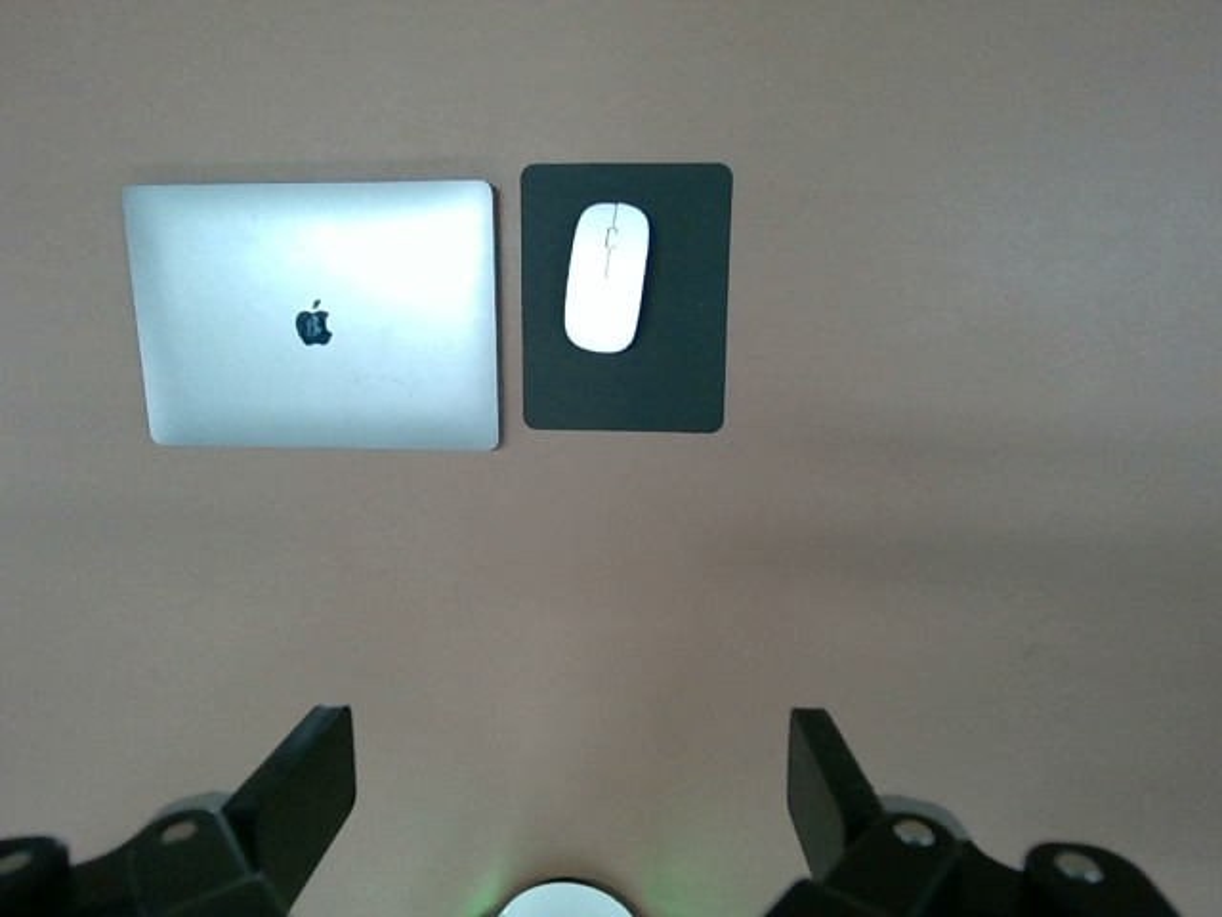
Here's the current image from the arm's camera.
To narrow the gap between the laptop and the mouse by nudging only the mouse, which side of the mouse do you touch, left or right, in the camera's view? right
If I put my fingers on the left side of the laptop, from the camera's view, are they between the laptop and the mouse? no
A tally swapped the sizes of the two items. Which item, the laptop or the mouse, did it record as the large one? the mouse
